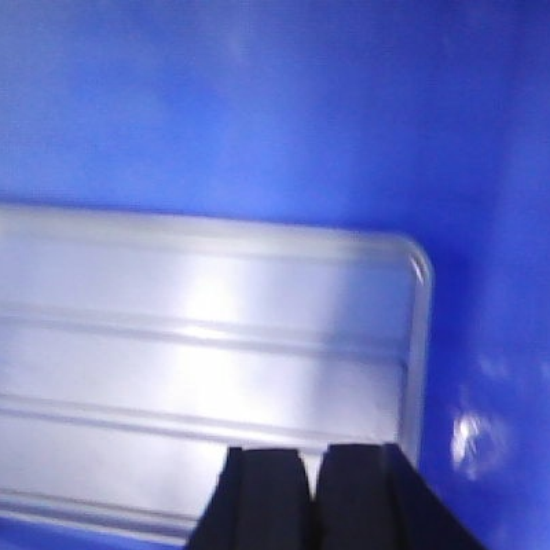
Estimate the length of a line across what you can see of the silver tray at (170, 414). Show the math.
Physical span: about 14.2 cm
Edges: (159, 536), (188, 218)
Apparent span = sqrt((188 - 159)^2 + (536 - 218)^2) = 319 px
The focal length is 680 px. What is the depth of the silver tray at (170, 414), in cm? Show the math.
Depth = focal length * physical span / apparent span = 680 * 14.2 / 319 = 30.3 cm
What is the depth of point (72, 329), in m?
0.318
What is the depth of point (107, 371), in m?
0.313
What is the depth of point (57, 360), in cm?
31.8
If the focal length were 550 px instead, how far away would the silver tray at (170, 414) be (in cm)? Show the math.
Depth = focal length * physical span / apparent span = 550 * 14.2 / 319 = 24.5 cm
